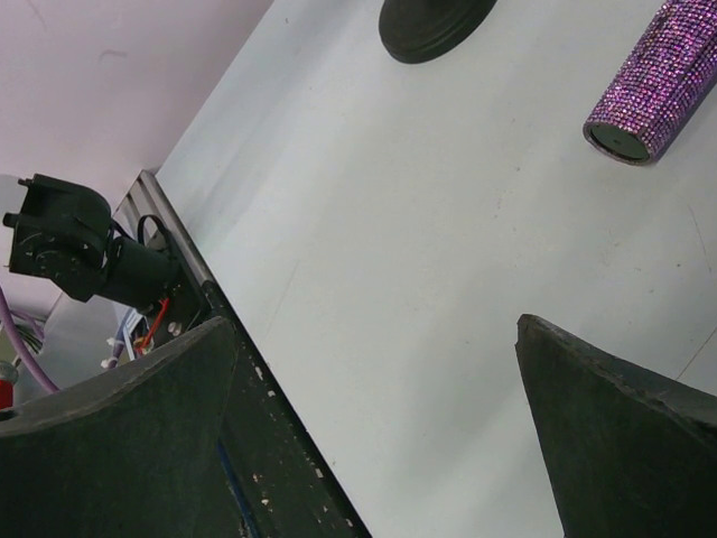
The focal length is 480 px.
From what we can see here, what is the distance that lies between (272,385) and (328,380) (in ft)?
0.187

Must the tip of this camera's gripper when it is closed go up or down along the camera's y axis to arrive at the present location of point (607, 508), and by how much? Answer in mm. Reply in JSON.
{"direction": "down", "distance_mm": 28}

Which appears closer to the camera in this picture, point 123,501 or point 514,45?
point 123,501

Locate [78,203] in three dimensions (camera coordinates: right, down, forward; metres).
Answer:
(-0.247, -0.058, 0.433)

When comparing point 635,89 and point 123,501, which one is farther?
point 635,89

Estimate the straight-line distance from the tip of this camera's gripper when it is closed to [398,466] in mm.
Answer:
138

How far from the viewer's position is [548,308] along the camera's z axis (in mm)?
233

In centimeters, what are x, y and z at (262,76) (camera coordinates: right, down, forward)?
(-11.6, -23.4, 59.0)

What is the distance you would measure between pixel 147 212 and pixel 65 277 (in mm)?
247

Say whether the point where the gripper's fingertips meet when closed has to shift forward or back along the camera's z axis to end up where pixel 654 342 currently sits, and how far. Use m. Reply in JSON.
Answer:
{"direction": "forward", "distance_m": 0.046}

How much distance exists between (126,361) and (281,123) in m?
0.303

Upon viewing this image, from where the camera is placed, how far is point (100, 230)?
437 mm

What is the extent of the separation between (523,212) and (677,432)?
0.683 ft

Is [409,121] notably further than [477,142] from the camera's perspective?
Yes

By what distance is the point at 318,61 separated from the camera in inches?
19.91

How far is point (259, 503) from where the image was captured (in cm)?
30.8

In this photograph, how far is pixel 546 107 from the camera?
28.3 centimetres

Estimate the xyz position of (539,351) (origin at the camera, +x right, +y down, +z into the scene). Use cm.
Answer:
(4.9, 2.2, 12.8)

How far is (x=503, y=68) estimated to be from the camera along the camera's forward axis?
0.320 metres

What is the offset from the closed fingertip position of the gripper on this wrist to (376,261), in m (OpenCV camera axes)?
(0.008, -0.023, 0.179)

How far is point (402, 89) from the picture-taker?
1.271 ft

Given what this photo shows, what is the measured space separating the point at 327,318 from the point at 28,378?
0.598 meters

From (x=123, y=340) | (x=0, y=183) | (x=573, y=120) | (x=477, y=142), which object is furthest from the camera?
(x=123, y=340)

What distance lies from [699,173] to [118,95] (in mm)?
717

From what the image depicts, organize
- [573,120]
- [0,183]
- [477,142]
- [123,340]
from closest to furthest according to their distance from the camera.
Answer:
[573,120]
[477,142]
[0,183]
[123,340]

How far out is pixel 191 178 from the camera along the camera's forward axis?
0.611 m

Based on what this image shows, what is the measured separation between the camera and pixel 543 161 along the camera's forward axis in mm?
268
